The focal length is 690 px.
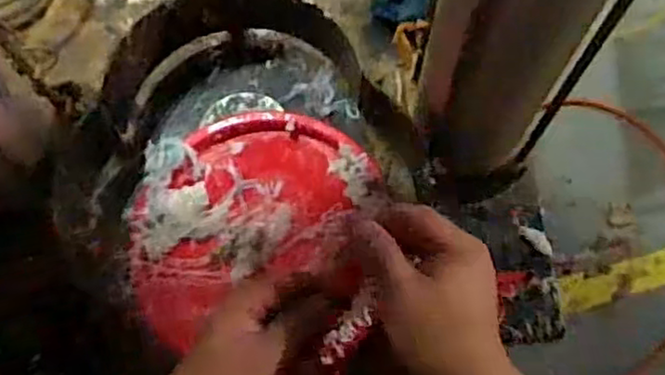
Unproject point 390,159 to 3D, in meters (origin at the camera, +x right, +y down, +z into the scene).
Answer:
(0.070, -0.034, 0.827)

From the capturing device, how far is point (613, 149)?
3.355 feet

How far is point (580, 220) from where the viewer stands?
1006 millimetres

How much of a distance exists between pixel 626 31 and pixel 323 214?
0.55 metres

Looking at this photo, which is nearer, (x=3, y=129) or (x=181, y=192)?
(x=3, y=129)

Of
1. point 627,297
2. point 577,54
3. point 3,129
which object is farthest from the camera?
point 627,297

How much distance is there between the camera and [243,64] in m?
0.86

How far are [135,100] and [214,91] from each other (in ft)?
0.32

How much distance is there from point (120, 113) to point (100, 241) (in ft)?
0.49

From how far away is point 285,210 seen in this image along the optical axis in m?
0.80

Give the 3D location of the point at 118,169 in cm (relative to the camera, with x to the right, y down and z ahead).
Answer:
(-25.2, -2.1, 81.4)

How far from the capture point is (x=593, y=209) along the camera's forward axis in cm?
100.7

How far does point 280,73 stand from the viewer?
0.86 meters

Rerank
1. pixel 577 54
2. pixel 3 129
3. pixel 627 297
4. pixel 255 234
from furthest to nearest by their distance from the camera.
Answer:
pixel 627 297
pixel 255 234
pixel 3 129
pixel 577 54

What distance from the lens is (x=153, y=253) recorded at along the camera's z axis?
782 mm

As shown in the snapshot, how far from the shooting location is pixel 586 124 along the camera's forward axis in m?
1.01

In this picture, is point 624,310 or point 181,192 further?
point 624,310

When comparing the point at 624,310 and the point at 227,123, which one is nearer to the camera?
the point at 227,123

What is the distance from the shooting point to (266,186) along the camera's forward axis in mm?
811

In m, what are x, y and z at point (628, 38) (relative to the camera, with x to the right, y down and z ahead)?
(0.433, -0.217, 0.998)

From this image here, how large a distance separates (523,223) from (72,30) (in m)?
0.62

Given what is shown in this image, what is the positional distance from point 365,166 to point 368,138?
0.233 feet

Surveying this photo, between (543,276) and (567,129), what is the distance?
0.32 m
